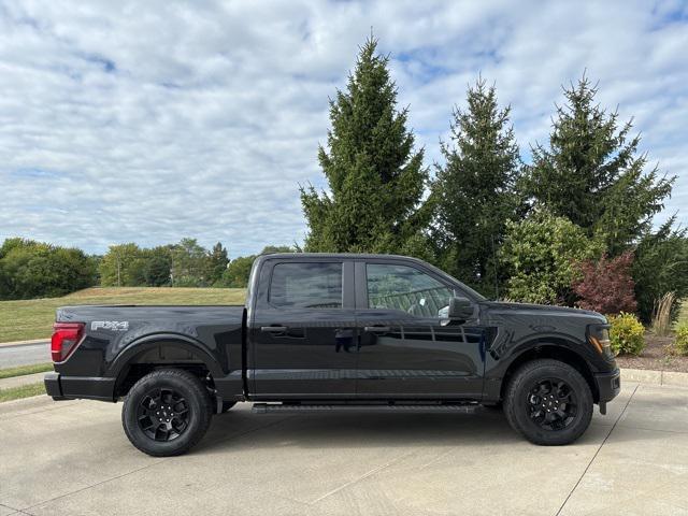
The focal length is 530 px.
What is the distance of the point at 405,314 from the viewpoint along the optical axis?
4.96 metres

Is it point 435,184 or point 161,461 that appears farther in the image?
point 435,184

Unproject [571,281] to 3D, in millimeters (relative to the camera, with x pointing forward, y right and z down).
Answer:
(11602, 4945, 503)

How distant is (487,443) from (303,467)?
1779 millimetres

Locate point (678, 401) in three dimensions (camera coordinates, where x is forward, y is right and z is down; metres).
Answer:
(6.53, 4.10, 1.76)

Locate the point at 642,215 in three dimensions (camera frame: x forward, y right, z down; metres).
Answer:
(12.82, 7.17, -1.02)

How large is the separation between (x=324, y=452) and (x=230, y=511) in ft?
4.44

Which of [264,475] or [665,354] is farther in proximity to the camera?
[665,354]

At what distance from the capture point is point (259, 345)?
488 cm

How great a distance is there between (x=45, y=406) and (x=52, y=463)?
2.49 meters

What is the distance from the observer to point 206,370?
5219 mm

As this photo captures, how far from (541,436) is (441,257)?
8.58m

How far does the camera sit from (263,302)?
5.03 meters

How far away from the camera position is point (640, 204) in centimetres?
1263

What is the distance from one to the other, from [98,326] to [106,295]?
57.2m

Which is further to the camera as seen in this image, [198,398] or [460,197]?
[460,197]

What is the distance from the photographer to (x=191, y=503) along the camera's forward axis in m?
3.76

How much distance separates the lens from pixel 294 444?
16.8 feet

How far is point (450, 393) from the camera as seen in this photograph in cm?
493

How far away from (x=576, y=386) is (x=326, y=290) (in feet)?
8.07

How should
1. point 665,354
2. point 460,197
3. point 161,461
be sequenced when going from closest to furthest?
point 161,461 → point 665,354 → point 460,197

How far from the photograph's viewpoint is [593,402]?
16.7ft

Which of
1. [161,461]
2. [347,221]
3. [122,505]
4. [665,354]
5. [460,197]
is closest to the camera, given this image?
[122,505]
